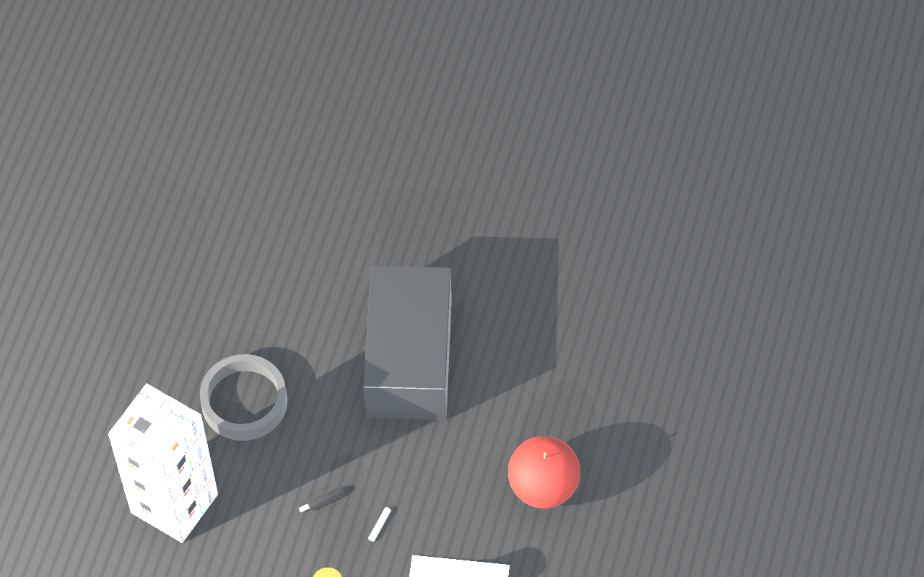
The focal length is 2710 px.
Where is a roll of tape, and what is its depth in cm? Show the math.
Pixel: (238, 366)
Opposite edges: (201, 405), (285, 389)
Span in pixels = √((285 − 201)² + (405 − 389)²) = 86 px
Actual span ≈ 9.2 cm
Distance = focal length × actual span ÷ span in pixels = 2710 × 9.2 ÷ 86 = 289.9 cm
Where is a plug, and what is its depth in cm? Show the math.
Pixel: (323, 499)
Opposite edges: (300, 510), (343, 489)
Span in pixels = √((343 − 300)² + (510 − 489)²) = 48 px
Actual span ≈ 5.0 cm
Distance = focal length × actual span ÷ span in pixels = 2710 × 5.0 ÷ 48 = 282.3 cm
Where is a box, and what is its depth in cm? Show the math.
Pixel: (408, 342)
Opposite edges: (404, 418), (410, 267)
Span in pixels = √((410 − 404)² + (418 − 267)²) = 151 px
Actual span ≈ 16.4 cm
Distance = focal length × actual span ÷ span in pixels = 2710 × 16.4 ÷ 151 = 294.3 cm
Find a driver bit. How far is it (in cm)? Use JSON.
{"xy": [380, 524], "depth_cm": 286.0}
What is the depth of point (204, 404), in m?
2.911
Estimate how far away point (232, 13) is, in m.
3.186
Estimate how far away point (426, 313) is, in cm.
290.5
